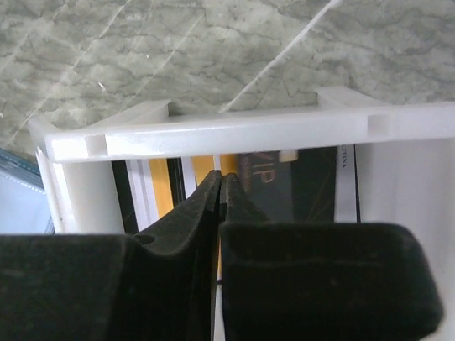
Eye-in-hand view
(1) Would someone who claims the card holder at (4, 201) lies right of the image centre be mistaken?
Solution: Yes.
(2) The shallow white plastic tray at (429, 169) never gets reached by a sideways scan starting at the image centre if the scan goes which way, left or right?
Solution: Left.
